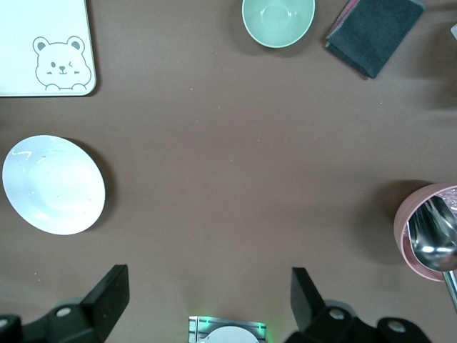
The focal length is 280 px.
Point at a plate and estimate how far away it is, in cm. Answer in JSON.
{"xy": [53, 181], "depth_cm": 61.5}
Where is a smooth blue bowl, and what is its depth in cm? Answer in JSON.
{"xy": [276, 23], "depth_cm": 49.9}
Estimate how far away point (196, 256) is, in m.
0.65
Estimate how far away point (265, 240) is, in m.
0.63
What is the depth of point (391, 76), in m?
0.52
